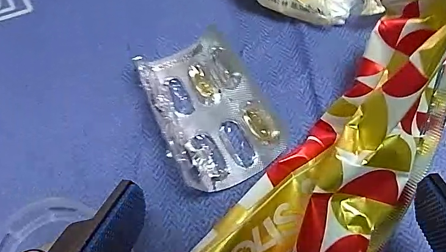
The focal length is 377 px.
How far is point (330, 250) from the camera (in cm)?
10.7
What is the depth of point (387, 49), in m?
0.127
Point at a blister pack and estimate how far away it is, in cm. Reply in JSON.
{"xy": [210, 118], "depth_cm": 15.7}
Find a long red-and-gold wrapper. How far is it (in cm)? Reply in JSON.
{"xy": [298, 212], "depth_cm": 11.4}
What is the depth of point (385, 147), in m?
0.113
